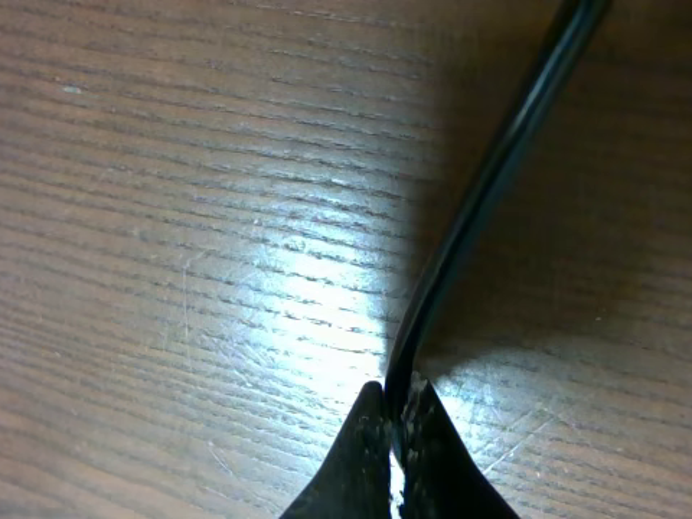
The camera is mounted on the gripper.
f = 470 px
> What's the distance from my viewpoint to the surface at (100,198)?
0.108 m.
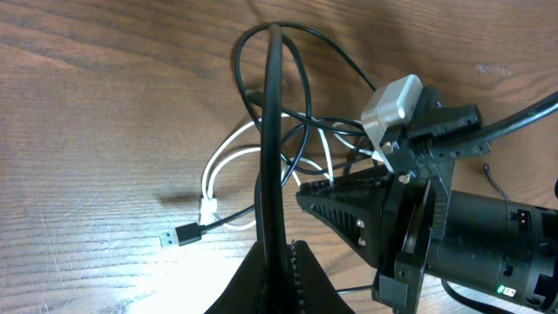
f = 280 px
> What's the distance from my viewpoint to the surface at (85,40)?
0.216 m.
